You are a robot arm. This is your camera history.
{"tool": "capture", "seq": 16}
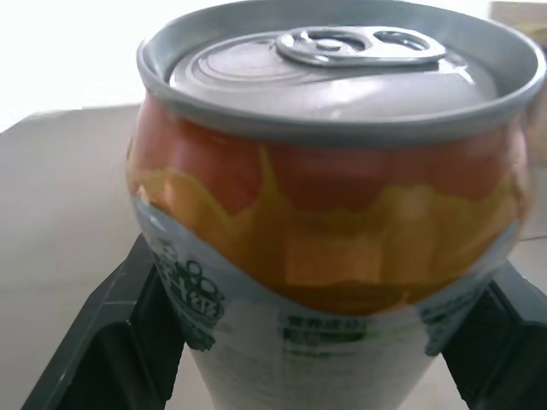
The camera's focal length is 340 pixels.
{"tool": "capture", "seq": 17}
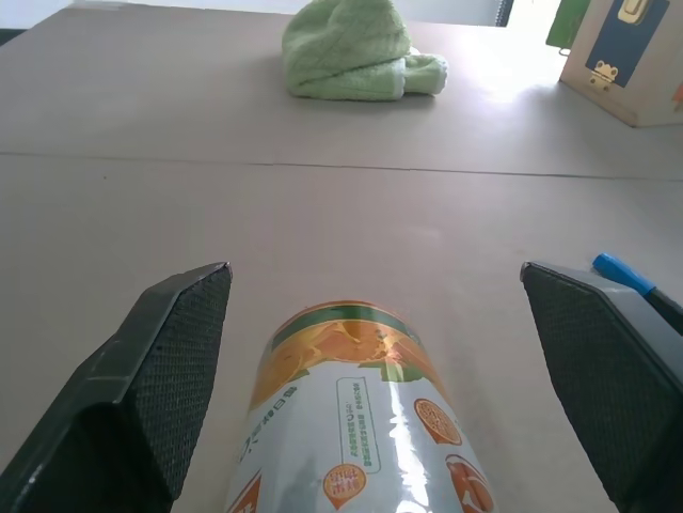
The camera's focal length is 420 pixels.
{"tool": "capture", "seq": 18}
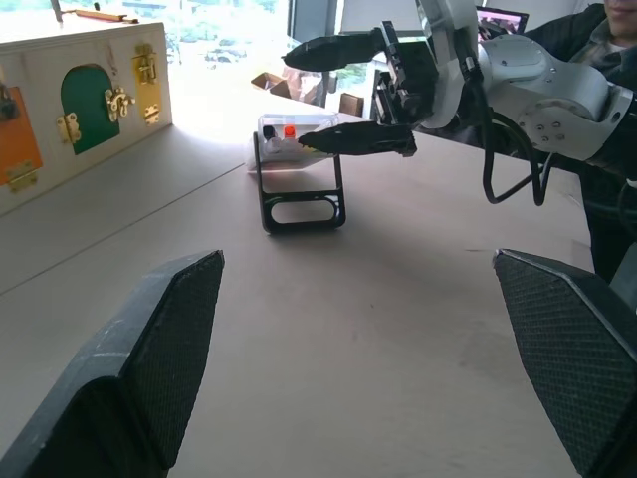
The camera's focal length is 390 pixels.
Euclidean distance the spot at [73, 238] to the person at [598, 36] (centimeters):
112
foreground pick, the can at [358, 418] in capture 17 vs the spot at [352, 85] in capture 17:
can at [358, 418] in capture 17
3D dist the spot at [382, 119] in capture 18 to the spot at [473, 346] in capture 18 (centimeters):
18
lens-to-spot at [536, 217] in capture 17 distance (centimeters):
26
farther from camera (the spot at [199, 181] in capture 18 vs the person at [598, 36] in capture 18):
person at [598, 36] in capture 18
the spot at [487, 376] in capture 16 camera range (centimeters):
6
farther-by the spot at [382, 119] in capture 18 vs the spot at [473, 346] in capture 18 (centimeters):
5
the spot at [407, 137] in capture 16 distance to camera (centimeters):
7
